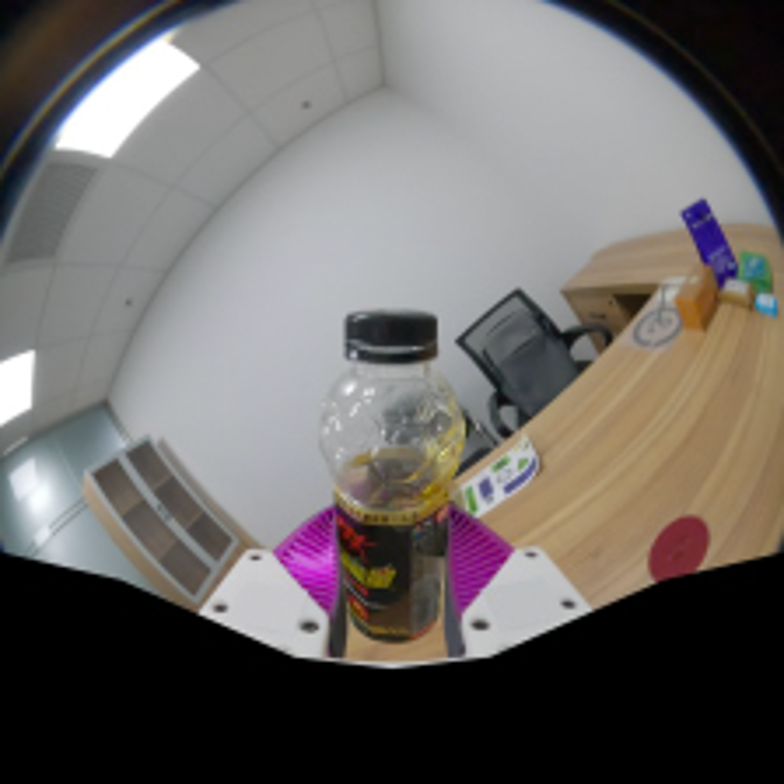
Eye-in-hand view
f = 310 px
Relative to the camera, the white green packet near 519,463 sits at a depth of 58.1 centimetres.
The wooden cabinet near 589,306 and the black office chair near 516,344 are 42.5 centimetres apart.
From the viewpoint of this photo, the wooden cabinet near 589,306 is 114.8 centimetres away.
